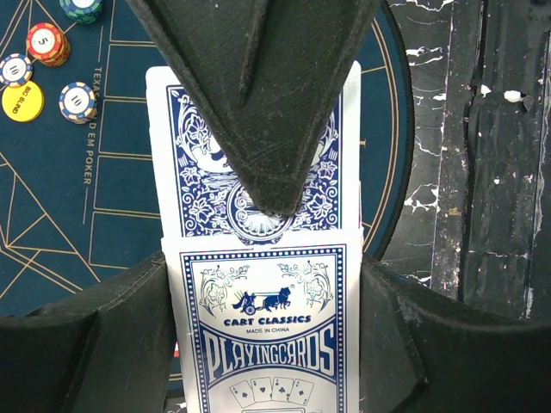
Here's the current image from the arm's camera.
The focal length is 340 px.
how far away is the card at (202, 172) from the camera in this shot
11.6 cm
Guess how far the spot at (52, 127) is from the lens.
37.8 cm
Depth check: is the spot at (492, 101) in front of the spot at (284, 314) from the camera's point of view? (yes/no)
no
